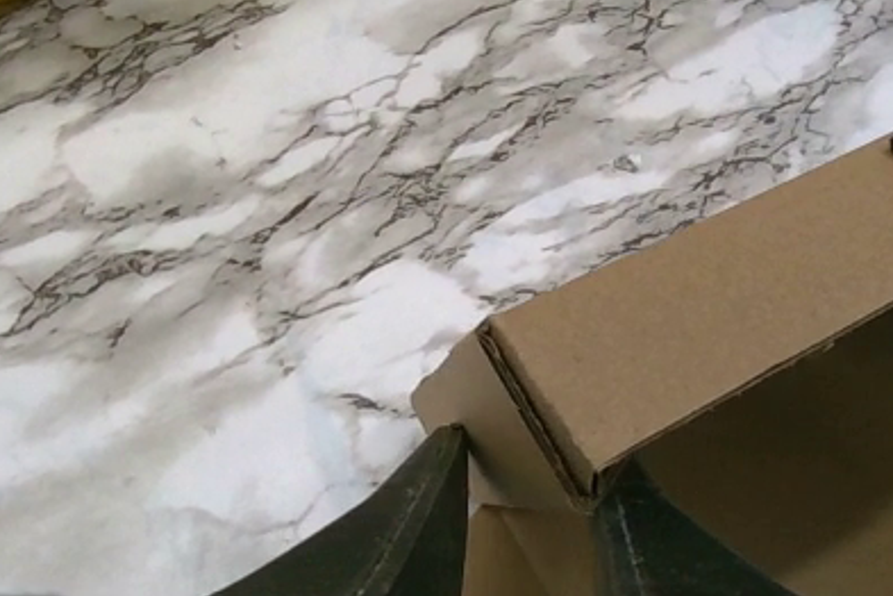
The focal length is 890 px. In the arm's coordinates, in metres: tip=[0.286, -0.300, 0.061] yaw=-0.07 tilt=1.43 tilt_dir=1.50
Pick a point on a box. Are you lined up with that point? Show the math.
Box: pixel (887, 412)
Where the gripper would land, going straight down: (529, 450)
Error right in the picture ~ 0.075 m
Error up in the picture ~ 0.026 m
Picture right, in the arm's axes = (cos(yaw), sin(yaw)) = (cos(-0.07), sin(-0.07)) = (0.998, -0.070)
Picture up, in the arm's axes = (-sin(yaw), cos(yaw)) = (0.070, 0.998)
Move = error right * picture right + error up * picture up = 0.075 * (0.998, -0.070) + 0.026 * (0.070, 0.998) = (0.077, 0.021) m
Target = tip + move = (0.286, -0.300) + (0.077, 0.021) = (0.363, -0.279) m
Length of the move = sqrt(0.077**2 + 0.021**2) = 0.080 m
Lined up (within 0.02 m)? 0.080 >= 0.02, so no
